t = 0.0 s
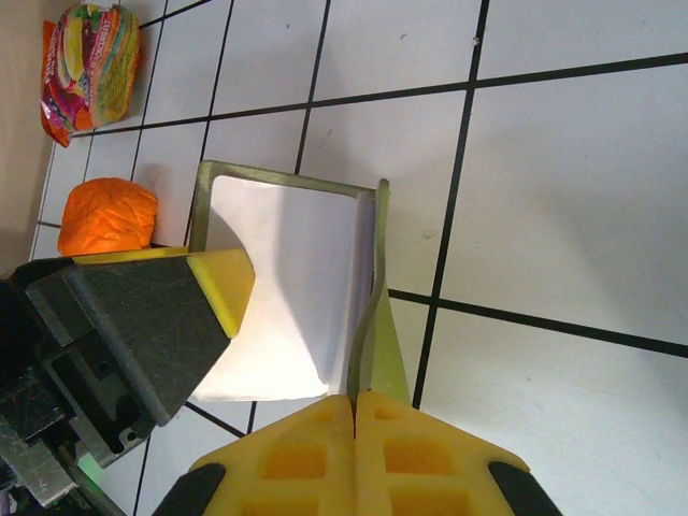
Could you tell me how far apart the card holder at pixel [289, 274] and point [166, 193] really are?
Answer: 191 mm
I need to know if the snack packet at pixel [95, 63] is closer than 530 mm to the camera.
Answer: yes
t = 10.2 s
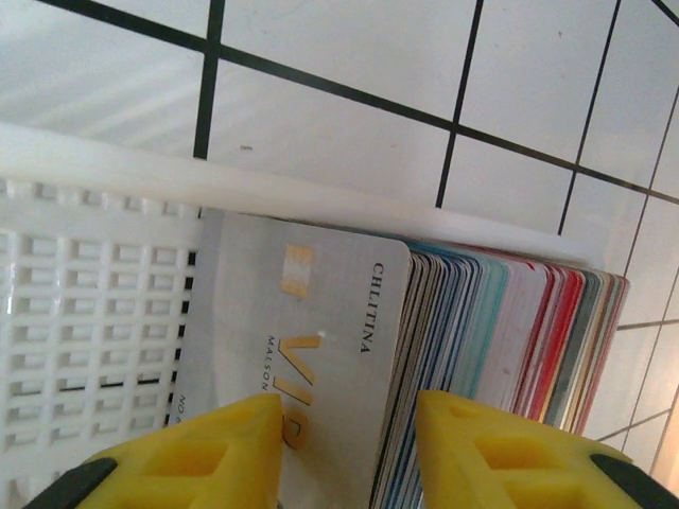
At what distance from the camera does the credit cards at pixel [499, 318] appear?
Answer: 115 mm
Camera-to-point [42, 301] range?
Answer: 107 mm
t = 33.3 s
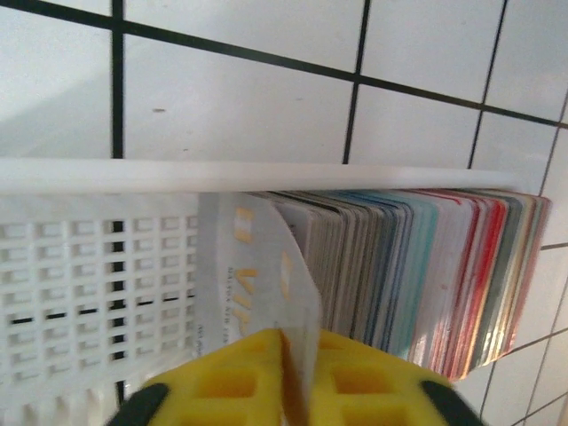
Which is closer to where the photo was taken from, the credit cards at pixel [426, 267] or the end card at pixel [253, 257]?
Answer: the end card
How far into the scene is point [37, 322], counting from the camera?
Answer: 120 mm
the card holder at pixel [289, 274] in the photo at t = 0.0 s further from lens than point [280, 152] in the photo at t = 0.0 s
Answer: no
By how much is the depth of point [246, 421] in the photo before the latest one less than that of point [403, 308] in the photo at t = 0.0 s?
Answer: 121 mm
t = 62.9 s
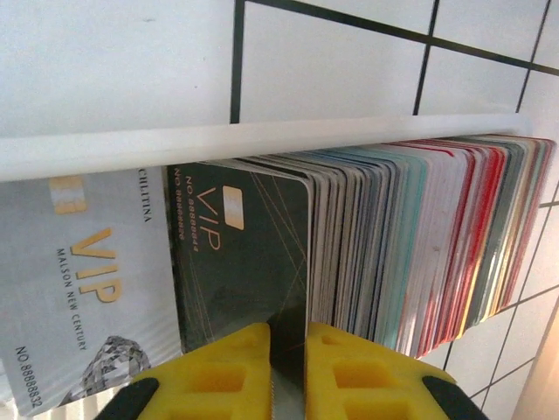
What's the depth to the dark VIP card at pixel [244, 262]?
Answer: 95 mm
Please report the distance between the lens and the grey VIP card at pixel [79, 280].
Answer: 113 mm
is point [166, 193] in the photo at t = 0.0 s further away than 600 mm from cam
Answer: no
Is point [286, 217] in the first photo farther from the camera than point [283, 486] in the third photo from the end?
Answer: yes
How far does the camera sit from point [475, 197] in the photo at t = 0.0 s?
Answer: 184 mm
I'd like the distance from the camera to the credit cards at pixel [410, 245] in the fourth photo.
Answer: 111 mm
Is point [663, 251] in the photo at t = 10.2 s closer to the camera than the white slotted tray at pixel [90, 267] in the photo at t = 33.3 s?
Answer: no
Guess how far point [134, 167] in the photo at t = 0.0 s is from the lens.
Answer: 371 mm
